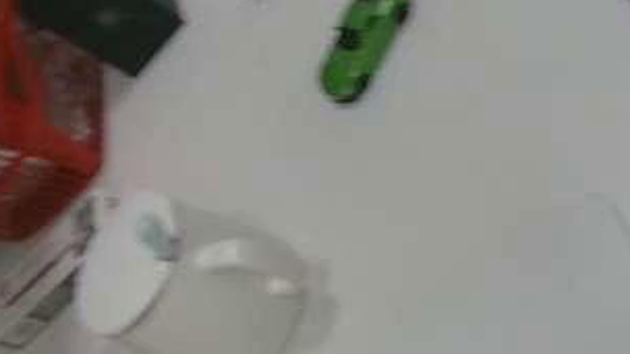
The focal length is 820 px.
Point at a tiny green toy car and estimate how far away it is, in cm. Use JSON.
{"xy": [369, 23], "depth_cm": 49.9}
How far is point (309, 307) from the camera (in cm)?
47.1
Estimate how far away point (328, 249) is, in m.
0.480
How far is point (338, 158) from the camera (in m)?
0.504
